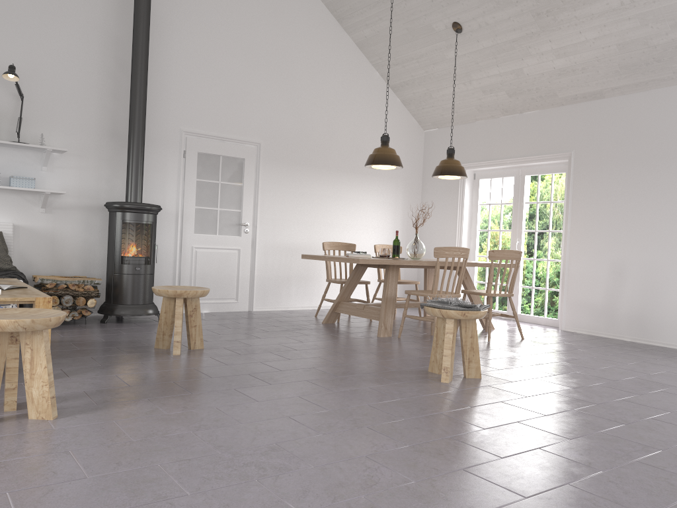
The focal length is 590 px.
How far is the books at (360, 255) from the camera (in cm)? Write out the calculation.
Edges: (346, 254), (372, 256)
Physical size ≈ 26.1 cm
Apparent size = √((372 − 346)² + (256 − 254)²) = 26 px
Depth = focal length × physical size / apparent size = 590 × 26.1 / 26 = 592.3 cm
